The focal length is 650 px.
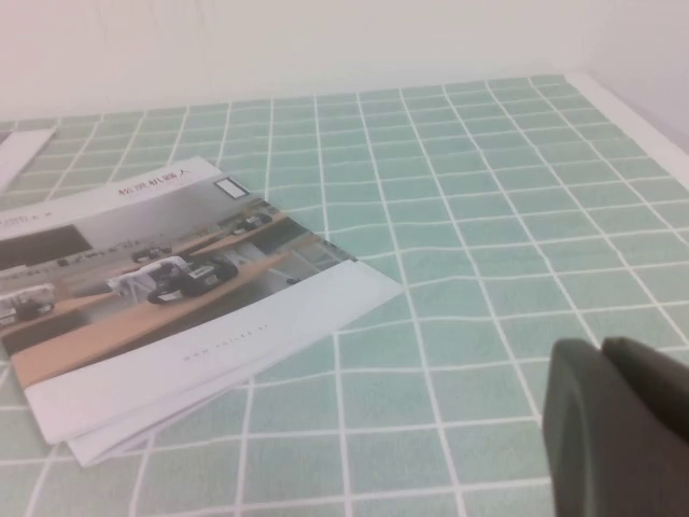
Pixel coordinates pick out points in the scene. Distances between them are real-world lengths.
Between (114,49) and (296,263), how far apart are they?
41.2 centimetres

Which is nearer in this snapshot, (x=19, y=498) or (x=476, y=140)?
(x=19, y=498)

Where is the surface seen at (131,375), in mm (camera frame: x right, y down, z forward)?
(-113, 61, 361)

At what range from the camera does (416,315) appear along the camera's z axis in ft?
1.296

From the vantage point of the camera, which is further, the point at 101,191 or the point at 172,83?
the point at 172,83

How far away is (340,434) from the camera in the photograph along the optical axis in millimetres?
319

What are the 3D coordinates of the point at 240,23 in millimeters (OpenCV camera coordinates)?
(-103, -263, 708)

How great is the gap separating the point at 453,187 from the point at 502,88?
0.836 feet

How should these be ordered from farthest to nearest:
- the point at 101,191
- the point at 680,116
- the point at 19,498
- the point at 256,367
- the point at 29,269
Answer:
the point at 680,116, the point at 101,191, the point at 29,269, the point at 256,367, the point at 19,498

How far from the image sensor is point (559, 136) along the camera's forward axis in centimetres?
61.0

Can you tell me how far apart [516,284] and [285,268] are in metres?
0.153

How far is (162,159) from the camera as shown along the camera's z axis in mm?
629

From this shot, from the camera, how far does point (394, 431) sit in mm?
319

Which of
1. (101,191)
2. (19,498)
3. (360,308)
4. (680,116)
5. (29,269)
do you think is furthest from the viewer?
(680,116)

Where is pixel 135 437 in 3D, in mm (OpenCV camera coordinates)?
(-101, 86, 328)

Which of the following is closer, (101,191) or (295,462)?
(295,462)

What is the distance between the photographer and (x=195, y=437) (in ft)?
1.067

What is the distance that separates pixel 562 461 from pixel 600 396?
0.085 feet

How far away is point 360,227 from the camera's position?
0.490 metres

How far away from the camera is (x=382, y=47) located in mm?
736

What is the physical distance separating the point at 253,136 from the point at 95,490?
1.415ft

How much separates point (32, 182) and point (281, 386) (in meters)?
0.384

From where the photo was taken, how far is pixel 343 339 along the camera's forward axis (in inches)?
14.96
